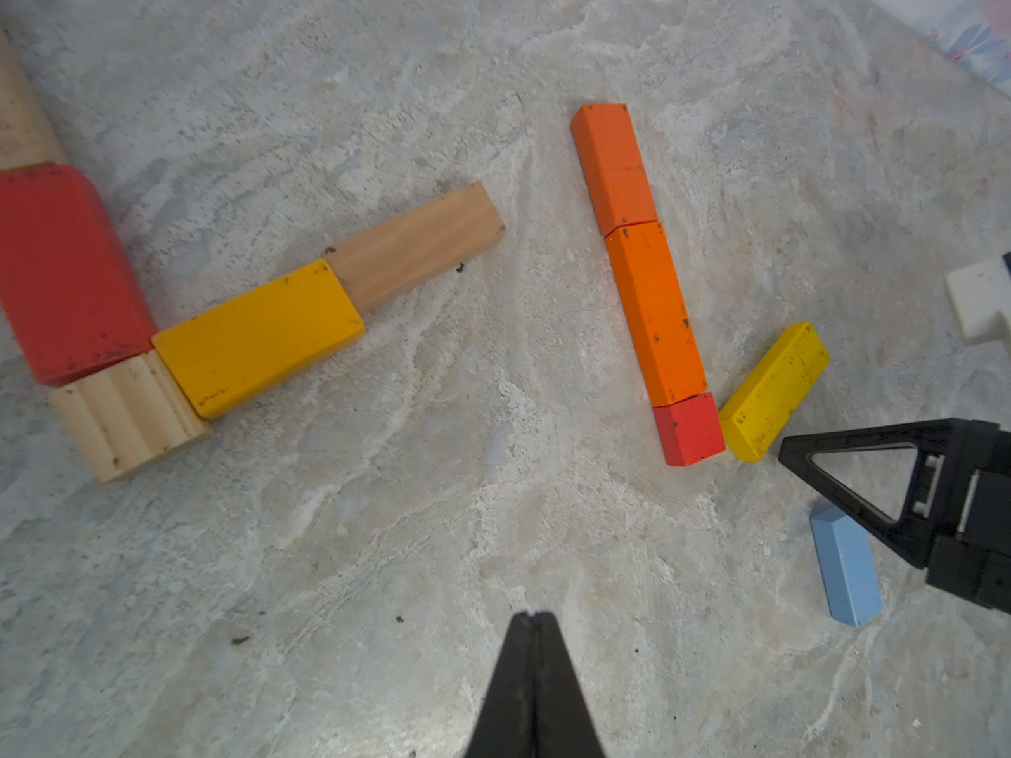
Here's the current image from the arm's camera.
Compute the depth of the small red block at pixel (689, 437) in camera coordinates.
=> 8.6in.
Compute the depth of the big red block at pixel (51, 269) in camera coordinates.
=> 5.1in.
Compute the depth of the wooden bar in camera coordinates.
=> 6.9in.
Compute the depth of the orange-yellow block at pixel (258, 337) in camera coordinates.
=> 5.9in.
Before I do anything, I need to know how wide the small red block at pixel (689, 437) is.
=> It's about 1.3in across.
